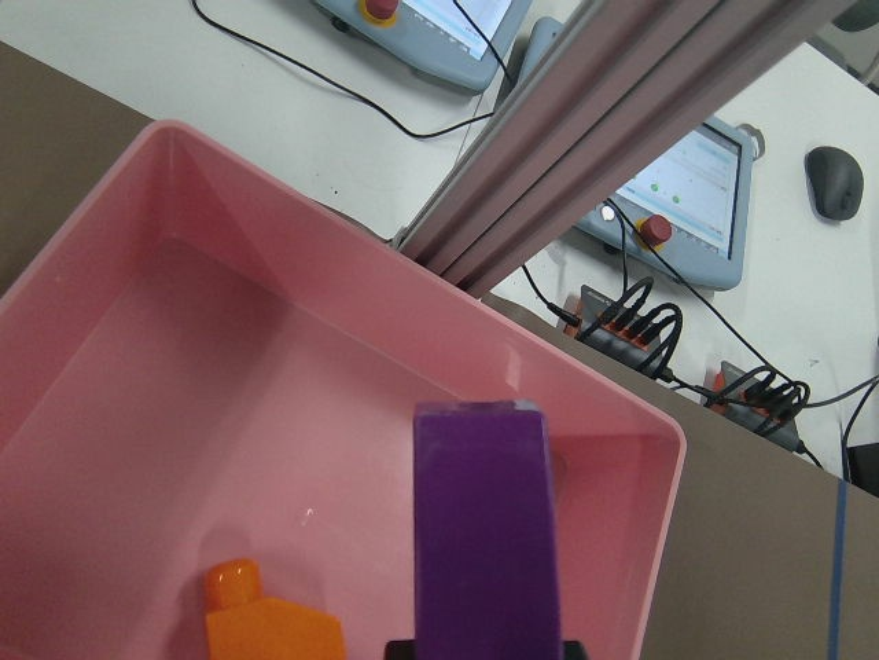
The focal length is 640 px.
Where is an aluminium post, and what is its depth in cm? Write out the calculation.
Location: (604, 125)
Endpoints: (557, 39), (652, 160)
Size in the image = sqrt((652 - 557)**2 + (160 - 39)**2) = 154 px
Physical size ~ 6.4 cm
Depth = focal length * physical size / size in the image = 640 * 6.4 / 154 = 26.6 cm
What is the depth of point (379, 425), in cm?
39.5
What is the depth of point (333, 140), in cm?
57.8
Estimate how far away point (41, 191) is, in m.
0.36
